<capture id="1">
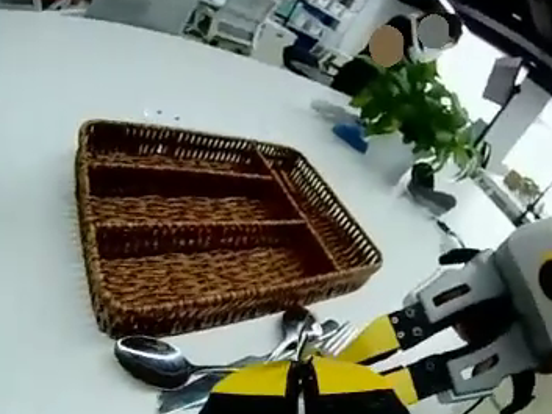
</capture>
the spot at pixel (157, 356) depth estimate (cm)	22.8
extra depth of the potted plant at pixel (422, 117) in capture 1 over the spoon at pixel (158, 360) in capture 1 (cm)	48.6
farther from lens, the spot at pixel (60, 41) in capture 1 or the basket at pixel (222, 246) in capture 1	spot at pixel (60, 41) in capture 1
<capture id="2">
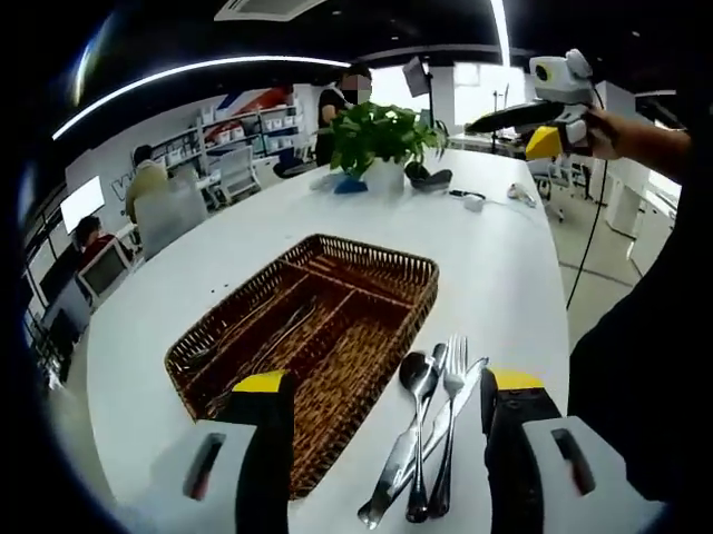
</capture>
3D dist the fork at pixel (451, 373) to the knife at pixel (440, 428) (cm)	7.0
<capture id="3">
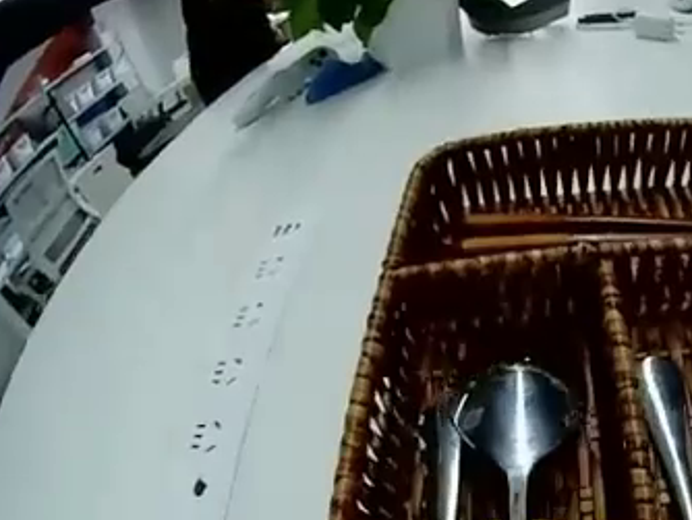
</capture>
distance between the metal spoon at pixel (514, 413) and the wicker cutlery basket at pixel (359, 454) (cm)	4.9
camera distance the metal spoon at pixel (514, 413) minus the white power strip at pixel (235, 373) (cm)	-13.3
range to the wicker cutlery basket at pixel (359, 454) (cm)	12.0
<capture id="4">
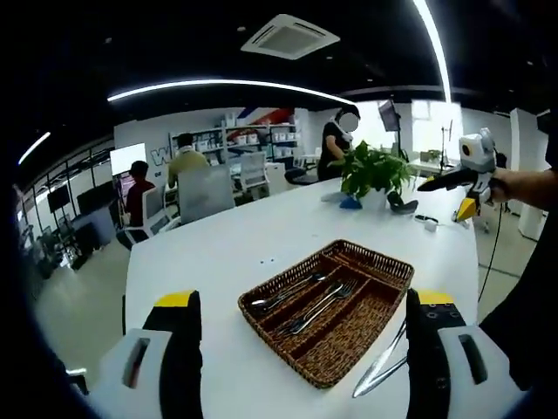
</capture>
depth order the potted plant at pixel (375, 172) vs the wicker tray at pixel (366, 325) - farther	potted plant
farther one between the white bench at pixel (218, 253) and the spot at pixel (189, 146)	spot at pixel (189, 146)
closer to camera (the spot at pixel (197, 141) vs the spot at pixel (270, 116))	spot at pixel (197, 141)
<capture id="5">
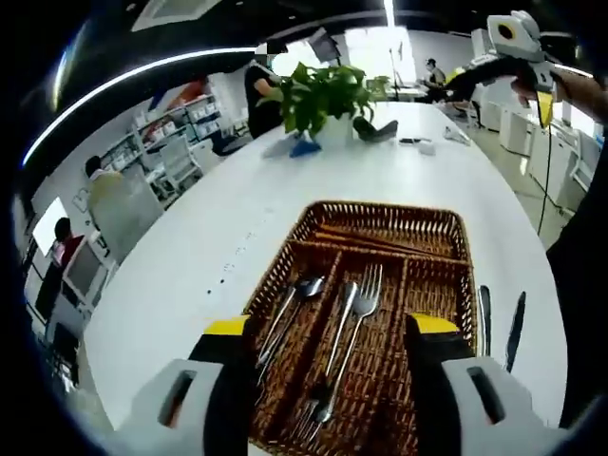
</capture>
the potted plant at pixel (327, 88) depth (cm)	46.0
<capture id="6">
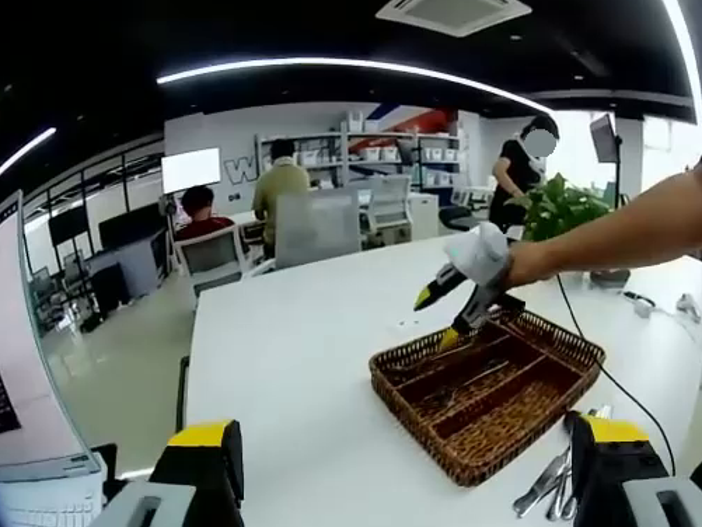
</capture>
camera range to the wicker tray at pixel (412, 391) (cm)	39.7
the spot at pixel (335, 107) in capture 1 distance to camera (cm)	110.5
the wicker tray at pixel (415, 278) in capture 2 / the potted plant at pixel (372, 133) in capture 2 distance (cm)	47.2
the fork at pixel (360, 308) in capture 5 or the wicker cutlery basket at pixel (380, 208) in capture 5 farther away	wicker cutlery basket
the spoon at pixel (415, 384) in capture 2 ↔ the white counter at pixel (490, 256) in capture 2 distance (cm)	30.1
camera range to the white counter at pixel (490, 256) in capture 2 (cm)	42.0
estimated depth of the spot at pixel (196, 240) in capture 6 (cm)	170.4
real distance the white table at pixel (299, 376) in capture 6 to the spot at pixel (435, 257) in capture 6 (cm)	73.9
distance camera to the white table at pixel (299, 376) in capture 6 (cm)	49.5
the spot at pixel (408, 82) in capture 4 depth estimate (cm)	294.0
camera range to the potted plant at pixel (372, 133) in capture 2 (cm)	58.9
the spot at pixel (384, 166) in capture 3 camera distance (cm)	35.1
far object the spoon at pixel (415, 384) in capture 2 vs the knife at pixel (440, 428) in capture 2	spoon
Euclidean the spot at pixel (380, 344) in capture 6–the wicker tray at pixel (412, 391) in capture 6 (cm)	17.8
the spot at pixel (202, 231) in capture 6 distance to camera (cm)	178.3
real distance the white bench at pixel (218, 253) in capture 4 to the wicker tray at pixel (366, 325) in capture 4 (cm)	52.3
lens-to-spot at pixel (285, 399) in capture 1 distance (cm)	8.2
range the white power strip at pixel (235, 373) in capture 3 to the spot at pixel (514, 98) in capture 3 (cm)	32.6
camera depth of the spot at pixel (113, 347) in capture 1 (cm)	22.4
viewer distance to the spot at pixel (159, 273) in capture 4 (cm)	47.6
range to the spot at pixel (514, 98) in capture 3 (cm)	36.4
